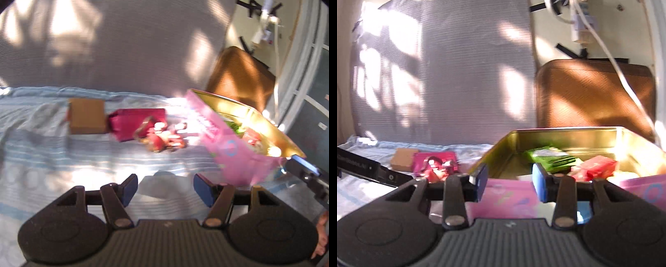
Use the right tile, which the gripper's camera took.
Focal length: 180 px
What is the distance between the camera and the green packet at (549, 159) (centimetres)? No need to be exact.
38 cm
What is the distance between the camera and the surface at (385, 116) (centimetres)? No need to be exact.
60 cm
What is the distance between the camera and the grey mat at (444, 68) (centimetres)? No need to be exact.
51 cm
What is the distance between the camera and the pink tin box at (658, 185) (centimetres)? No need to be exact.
16 cm
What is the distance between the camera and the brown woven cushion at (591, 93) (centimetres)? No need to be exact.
44 cm
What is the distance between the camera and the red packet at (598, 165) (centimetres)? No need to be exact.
32 cm
